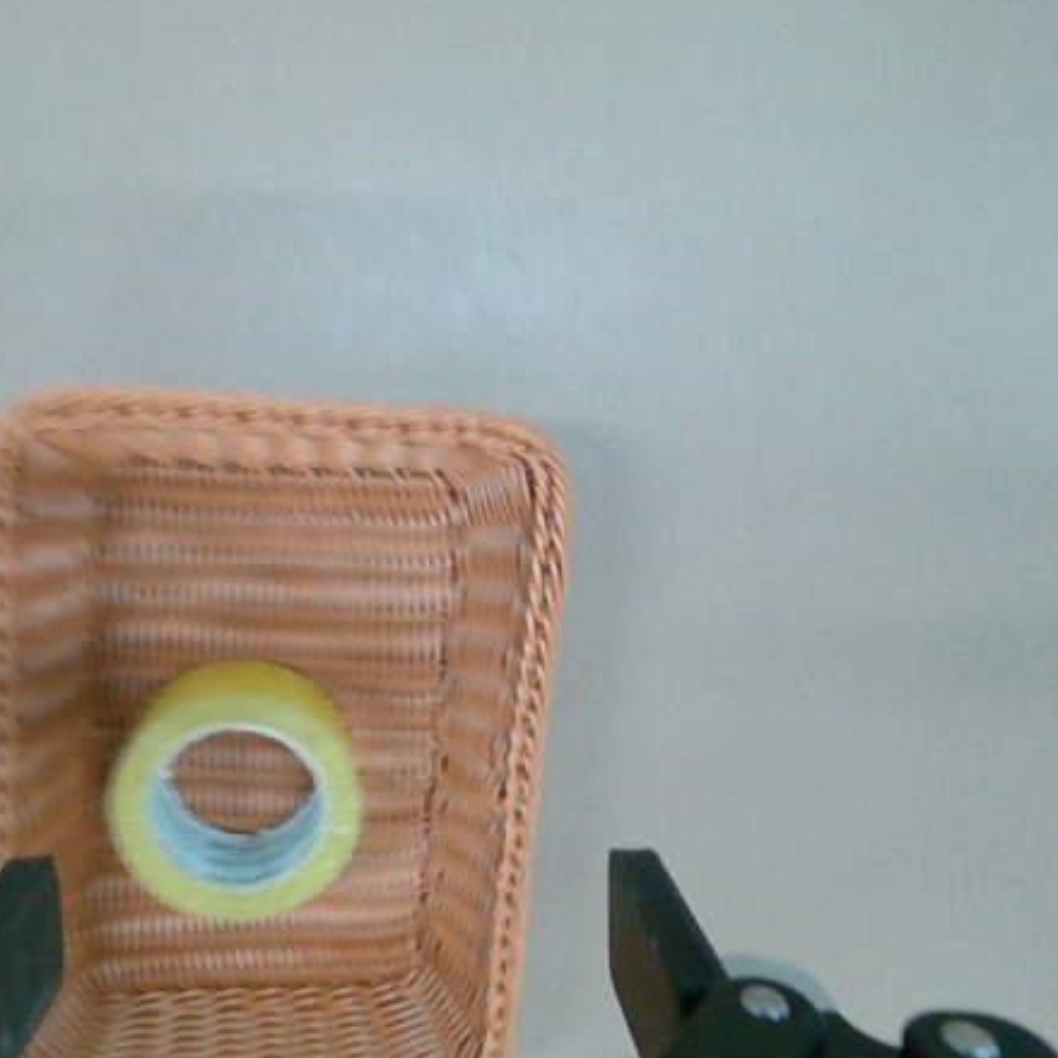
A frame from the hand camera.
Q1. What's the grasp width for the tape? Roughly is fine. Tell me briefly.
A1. About 11 cm across.

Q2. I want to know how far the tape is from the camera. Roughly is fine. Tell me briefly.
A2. 41 cm from the camera.

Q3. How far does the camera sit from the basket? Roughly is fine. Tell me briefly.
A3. Looks like 44 cm.

